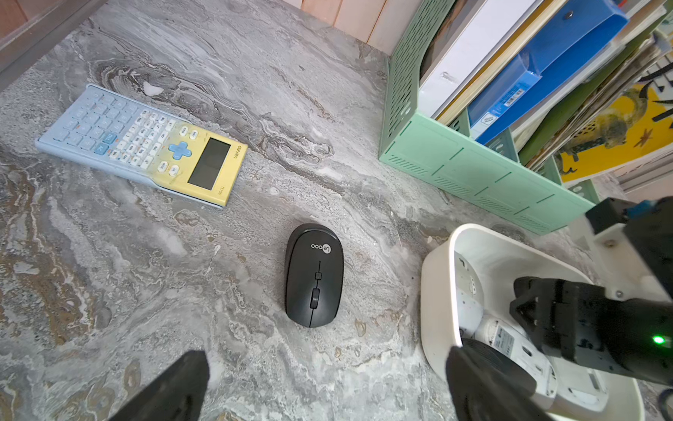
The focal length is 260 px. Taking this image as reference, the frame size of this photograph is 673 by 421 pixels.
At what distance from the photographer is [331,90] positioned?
0.406 meters

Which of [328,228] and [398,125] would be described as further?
[398,125]

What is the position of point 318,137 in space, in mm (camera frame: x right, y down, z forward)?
(-25, -94, 353)

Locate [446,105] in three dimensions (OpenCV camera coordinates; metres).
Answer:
(0.141, -0.127, 0.338)

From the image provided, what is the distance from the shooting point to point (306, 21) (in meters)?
0.464

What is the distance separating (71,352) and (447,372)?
0.246 meters

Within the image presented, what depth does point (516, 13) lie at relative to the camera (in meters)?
0.252

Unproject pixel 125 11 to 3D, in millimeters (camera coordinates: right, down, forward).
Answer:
(-273, -240, 321)

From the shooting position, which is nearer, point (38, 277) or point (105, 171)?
point (38, 277)

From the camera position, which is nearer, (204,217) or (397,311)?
(204,217)

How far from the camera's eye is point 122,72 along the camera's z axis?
283mm

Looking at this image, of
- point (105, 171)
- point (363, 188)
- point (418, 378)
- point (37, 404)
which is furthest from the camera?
point (363, 188)

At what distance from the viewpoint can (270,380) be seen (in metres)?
0.212

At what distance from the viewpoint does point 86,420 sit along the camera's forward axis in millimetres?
163

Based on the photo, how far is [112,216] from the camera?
8.63 inches

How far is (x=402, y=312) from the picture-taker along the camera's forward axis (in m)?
0.286

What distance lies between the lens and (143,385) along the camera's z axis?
181 mm

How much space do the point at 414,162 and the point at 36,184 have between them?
400mm

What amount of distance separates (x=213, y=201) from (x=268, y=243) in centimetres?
6.6

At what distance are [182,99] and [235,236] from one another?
175 millimetres

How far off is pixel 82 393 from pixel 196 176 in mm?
173

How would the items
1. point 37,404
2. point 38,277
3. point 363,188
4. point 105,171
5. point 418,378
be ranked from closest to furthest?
point 37,404, point 38,277, point 105,171, point 418,378, point 363,188

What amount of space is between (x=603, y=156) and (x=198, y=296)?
0.539 meters
